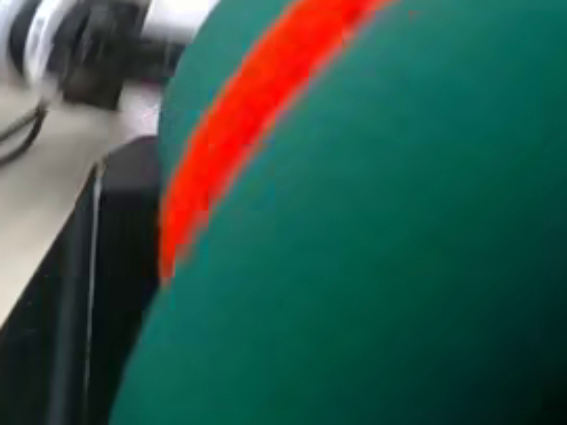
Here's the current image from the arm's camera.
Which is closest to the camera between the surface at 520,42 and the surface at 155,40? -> The surface at 520,42
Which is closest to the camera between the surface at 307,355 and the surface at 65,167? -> The surface at 307,355
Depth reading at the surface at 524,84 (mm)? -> 53 mm
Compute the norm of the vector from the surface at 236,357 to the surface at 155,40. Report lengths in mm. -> 320 mm
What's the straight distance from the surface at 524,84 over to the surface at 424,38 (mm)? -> 7 mm
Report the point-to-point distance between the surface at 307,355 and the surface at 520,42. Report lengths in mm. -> 25 mm
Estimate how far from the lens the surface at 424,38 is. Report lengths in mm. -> 56 mm
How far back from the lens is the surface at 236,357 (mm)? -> 61 mm
